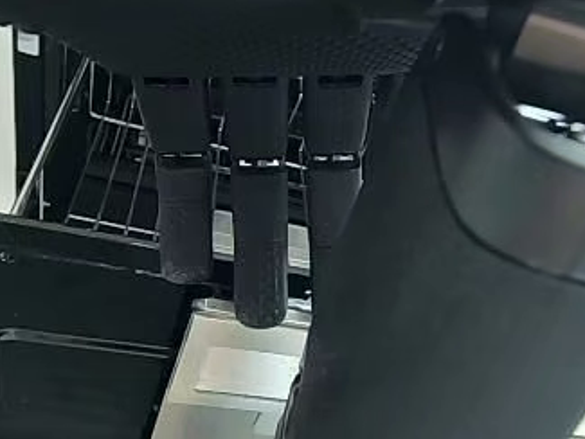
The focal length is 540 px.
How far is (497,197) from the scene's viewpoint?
0.170 feet

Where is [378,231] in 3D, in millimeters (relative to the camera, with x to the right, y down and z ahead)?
(10, 1, 63)

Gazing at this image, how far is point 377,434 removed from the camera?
0.231ft

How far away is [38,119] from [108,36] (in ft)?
1.482

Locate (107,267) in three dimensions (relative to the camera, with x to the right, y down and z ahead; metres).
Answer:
(-0.072, 0.018, 0.215)

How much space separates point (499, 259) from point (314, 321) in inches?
1.23

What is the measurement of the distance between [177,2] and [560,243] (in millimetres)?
49

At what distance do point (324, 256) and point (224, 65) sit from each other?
0.060 metres

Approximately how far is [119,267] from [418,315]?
0.174 m

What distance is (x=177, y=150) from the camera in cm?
12.1

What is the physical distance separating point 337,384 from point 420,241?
0.024 metres

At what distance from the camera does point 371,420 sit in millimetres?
70

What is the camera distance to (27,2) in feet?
0.206

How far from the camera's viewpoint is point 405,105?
60 mm

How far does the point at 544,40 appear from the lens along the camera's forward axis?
0.052m

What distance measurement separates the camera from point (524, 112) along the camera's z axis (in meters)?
0.054

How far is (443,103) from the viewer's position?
2.16 inches

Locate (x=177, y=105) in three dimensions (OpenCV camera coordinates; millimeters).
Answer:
(-24, -24, 111)
